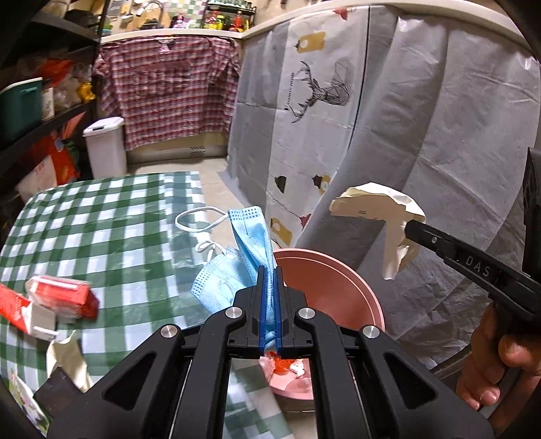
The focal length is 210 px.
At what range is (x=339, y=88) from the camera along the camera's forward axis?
388mm

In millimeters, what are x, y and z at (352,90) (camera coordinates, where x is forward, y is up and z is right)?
(361, 279, 175)

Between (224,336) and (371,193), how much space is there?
16.3 centimetres

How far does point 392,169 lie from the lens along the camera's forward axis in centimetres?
31.5

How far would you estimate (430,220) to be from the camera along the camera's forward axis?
0.874 feet

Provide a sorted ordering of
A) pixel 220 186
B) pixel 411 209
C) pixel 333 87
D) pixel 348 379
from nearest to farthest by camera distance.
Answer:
pixel 348 379 → pixel 411 209 → pixel 333 87 → pixel 220 186

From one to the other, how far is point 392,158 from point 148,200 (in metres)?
0.45

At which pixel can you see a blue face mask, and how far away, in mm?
(252, 243), 133 mm

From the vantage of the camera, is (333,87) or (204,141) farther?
(204,141)

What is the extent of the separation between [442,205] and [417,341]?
25.5 centimetres

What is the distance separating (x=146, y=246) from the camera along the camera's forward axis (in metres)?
0.26

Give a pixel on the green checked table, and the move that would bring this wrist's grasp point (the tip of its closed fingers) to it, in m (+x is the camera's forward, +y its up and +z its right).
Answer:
(101, 216), offset (0.148, 0.041, -0.301)

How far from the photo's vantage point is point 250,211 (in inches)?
5.70

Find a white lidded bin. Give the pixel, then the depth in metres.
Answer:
(104, 145), 0.686 metres

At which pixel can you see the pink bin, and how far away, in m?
[342,280], 0.352 m

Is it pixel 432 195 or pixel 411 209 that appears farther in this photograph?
pixel 432 195

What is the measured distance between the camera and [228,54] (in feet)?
2.74

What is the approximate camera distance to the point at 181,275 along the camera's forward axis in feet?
0.77

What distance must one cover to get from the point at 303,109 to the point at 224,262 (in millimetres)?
495

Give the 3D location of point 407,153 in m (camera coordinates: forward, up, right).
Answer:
(0.288, 0.115, 0.234)

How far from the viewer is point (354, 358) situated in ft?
0.21
